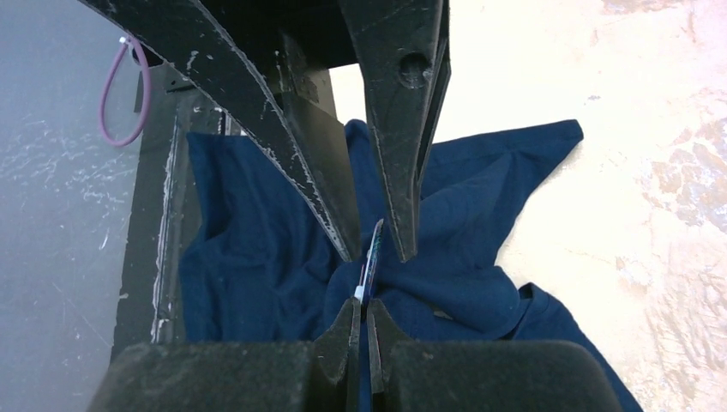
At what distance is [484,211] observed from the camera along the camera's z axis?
32.7cm

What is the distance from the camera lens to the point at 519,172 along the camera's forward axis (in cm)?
33.7

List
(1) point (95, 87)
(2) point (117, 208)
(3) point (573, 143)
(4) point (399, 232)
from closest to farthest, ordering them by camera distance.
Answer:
1. (4) point (399, 232)
2. (3) point (573, 143)
3. (2) point (117, 208)
4. (1) point (95, 87)

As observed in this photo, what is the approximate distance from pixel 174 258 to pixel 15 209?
266 mm

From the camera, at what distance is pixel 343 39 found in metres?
0.123

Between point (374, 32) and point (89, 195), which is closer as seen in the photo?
point (374, 32)

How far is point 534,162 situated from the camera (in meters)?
0.337

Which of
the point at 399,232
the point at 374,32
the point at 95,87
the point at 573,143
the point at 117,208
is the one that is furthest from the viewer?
the point at 95,87

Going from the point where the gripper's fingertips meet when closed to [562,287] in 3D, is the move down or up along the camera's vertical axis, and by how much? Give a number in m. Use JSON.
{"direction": "down", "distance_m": 0.027}

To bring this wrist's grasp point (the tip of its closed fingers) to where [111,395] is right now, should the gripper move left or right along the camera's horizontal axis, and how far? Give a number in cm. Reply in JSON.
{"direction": "left", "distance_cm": 1.9}

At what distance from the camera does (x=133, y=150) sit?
45.9cm

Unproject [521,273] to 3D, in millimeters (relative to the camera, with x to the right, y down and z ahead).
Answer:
(129, 53, 315)

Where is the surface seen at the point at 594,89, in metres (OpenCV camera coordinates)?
(0.212, -0.114, 0.348)

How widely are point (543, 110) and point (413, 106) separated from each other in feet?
1.013

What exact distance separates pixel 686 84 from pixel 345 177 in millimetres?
361

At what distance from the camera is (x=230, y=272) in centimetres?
37.2

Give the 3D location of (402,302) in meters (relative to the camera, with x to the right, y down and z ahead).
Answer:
(0.026, 0.075, 0.302)

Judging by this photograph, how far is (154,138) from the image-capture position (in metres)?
0.455

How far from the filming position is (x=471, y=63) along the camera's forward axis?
15.30 inches

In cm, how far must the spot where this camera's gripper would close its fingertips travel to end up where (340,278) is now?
17.4

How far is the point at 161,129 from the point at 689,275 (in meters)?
0.556

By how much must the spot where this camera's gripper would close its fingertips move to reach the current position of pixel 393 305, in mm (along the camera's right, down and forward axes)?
(21, 41, 155)

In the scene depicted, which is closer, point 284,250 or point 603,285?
point 603,285

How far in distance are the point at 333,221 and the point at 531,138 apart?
10.80 inches

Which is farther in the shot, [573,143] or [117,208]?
[117,208]

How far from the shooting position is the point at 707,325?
27.4 centimetres

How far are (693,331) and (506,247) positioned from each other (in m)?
0.145
